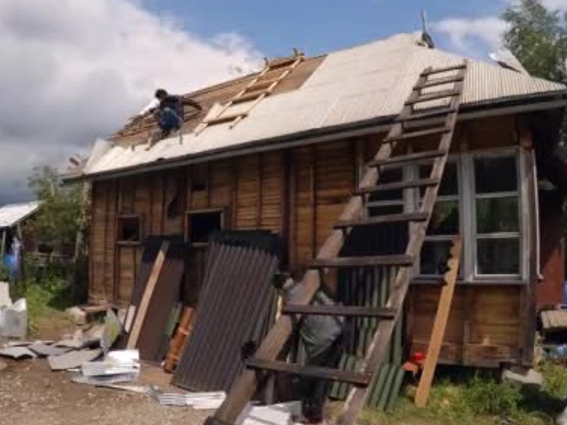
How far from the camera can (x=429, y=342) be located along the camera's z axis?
7.67 metres

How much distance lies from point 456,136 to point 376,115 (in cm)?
101

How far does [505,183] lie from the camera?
7618 millimetres

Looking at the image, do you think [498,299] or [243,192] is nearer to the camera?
[498,299]

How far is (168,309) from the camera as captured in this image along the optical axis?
33.4 ft

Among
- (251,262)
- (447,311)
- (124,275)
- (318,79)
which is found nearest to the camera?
(447,311)

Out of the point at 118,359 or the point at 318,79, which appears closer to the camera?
the point at 118,359

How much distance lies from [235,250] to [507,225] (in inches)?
144

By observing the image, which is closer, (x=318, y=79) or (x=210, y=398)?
(x=210, y=398)

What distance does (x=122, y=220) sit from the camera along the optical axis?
1324 cm

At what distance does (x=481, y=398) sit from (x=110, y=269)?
876 cm

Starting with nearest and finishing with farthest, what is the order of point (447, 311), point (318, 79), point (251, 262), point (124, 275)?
point (447, 311), point (251, 262), point (318, 79), point (124, 275)

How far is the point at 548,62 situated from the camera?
944 inches

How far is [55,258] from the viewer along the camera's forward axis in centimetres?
2090

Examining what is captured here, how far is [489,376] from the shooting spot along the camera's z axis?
24.8 ft

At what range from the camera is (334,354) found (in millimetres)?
6671

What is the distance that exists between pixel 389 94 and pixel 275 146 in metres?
1.74

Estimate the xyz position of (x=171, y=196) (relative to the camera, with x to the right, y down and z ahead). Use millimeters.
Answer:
(-2105, -297, 11540)

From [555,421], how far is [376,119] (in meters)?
3.80

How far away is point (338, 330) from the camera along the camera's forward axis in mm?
6460

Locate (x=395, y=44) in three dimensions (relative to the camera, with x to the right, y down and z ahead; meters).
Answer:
(1.91, -2.87, 10.62)

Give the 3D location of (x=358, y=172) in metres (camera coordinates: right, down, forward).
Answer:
(1.00, -0.54, 8.42)

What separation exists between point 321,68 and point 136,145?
4.48 metres
